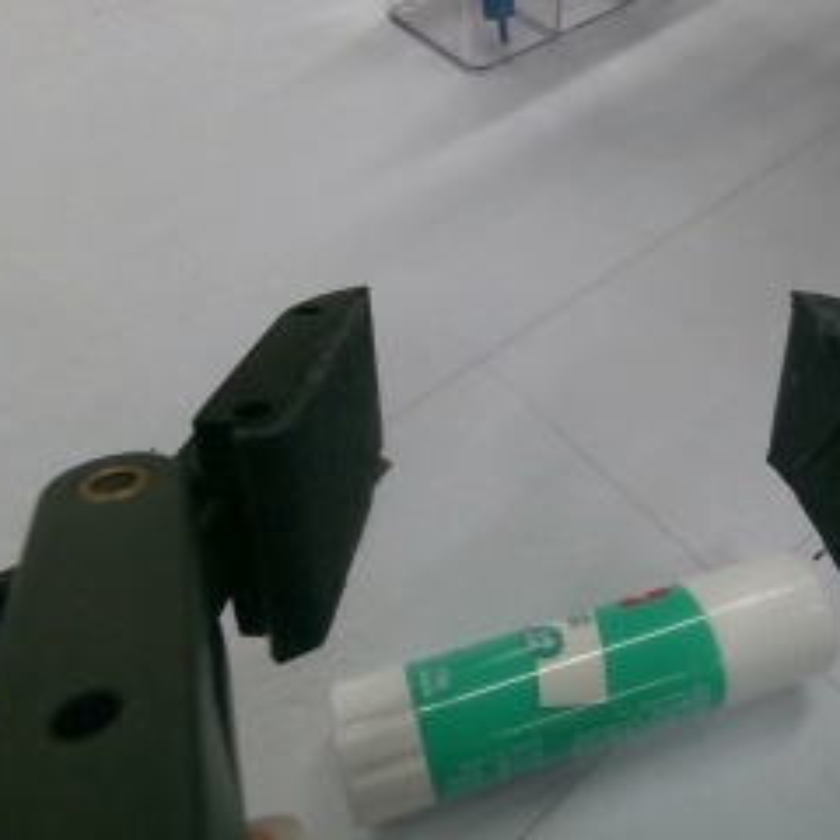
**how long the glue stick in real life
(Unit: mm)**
95

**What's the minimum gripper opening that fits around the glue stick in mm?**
23

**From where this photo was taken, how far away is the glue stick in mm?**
132

